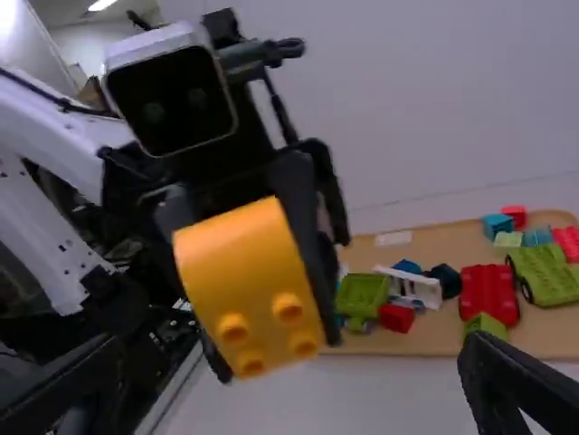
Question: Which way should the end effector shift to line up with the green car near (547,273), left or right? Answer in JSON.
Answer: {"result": "right"}

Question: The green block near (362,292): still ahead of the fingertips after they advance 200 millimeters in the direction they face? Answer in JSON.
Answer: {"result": true}

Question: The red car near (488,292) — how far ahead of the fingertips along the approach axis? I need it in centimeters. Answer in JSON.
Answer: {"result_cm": 27.0}

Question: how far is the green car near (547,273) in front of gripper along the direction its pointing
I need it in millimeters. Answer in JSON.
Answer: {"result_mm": 278}

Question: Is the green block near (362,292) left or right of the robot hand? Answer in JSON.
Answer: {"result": "right"}

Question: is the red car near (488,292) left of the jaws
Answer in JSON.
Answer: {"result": false}

